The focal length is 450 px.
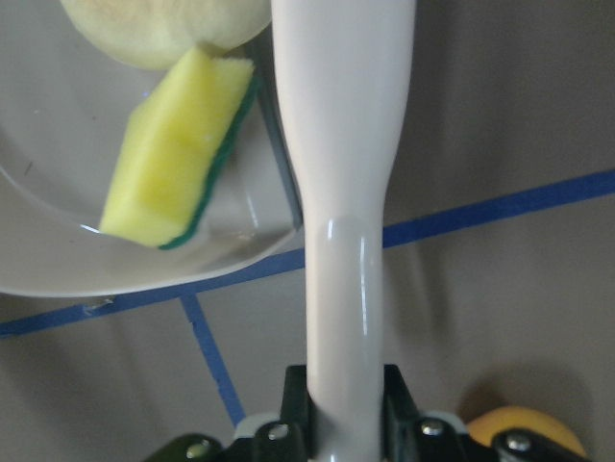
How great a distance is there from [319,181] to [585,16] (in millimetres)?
122

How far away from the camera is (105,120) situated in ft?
0.69

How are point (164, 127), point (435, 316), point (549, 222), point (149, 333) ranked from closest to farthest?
1. point (164, 127)
2. point (549, 222)
3. point (435, 316)
4. point (149, 333)

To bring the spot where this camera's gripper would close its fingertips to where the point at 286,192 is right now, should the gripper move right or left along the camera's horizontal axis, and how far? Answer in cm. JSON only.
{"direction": "left", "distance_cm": 2.2}

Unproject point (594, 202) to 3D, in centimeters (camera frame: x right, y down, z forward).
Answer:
(11.7, -1.2, 18.2)

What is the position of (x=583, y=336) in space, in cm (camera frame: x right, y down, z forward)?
(12.4, 4.7, 20.0)

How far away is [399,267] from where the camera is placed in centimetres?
20.7

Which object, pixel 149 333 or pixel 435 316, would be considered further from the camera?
pixel 149 333

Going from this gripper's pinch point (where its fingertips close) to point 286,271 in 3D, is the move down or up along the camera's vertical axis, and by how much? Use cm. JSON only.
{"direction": "up", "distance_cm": 3.8}

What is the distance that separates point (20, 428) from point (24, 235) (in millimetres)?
152

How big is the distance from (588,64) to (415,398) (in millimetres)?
167

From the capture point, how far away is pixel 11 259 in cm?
20.7

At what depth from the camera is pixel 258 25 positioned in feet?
0.54

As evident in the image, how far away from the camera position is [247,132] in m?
0.20

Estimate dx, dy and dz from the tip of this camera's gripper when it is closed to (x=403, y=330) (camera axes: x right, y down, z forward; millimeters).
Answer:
(33, -10, 56)

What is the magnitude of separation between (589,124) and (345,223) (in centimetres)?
11.5

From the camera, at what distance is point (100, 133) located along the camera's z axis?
21.2 cm

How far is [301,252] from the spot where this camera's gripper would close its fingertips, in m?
0.07

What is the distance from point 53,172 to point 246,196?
0.337ft

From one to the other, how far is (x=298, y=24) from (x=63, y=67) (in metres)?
0.14

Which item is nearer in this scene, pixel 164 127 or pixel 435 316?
pixel 164 127

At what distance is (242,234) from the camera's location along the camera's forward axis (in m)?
0.21

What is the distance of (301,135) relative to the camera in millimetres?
131

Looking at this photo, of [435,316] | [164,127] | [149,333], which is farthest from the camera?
[149,333]

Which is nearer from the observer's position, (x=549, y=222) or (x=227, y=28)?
(x=227, y=28)

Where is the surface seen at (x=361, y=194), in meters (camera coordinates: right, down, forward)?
(0.016, -0.011, 0.132)

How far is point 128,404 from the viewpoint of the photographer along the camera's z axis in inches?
10.43
